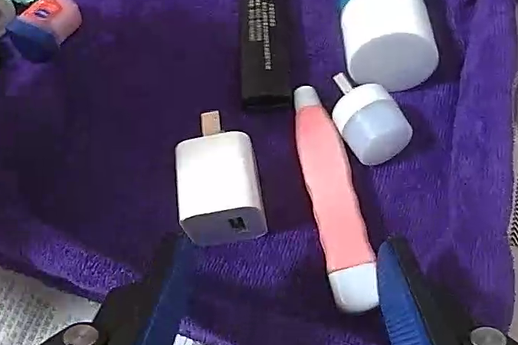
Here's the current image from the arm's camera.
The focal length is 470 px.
An arrow in the image starts at the white charger @ x=217, y=188 and ends at the pink pen @ x=326, y=196. Ignoring vertical movement, which way does it point, left or right?
[a] left [b] right
Answer:
b
After a horizontal flip of the picture, would the white charger @ x=217, y=188 sit further to the left or right than the pink pen @ x=326, y=196?
[a] left [b] right
Answer:
b
If the items were listed from top to bottom as they appear in the image, would the small white capped bottle @ x=371, y=123 come after the black stick @ x=266, y=37?
[a] no [b] yes
Answer:
b
